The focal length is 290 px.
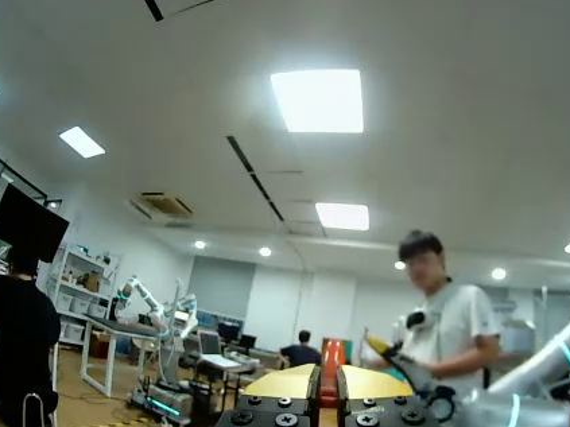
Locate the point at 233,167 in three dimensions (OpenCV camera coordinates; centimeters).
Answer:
(-54.6, -48.5, 297.0)

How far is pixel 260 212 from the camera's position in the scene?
3839mm

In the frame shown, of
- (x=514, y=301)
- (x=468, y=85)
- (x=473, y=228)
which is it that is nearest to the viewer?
(x=468, y=85)

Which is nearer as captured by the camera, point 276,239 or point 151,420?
point 151,420

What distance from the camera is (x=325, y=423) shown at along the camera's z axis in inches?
113.02

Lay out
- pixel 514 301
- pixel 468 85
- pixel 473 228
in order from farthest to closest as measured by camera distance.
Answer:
1. pixel 514 301
2. pixel 473 228
3. pixel 468 85

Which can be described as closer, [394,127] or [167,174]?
[394,127]

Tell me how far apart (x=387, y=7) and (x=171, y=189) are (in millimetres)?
3290

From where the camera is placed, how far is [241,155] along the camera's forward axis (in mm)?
2732

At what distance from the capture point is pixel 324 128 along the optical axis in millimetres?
2108

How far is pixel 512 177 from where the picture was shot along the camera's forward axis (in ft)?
6.588

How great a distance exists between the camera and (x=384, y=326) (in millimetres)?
4394

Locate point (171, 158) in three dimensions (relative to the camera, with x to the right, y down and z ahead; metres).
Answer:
(-1.265, -0.626, 2.967)

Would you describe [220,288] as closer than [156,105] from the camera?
No

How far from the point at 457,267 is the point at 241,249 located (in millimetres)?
3685

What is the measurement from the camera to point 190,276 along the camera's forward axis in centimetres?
595.1

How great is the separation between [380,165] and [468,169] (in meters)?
0.810

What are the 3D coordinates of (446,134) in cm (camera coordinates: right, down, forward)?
(120.0, -64.5, 187.5)

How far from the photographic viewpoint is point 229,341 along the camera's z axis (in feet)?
16.459

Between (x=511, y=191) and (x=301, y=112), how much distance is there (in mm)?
2170

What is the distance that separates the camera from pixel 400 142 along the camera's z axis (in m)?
2.110

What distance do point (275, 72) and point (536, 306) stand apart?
5817 millimetres

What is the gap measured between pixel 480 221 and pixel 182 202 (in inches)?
157.11
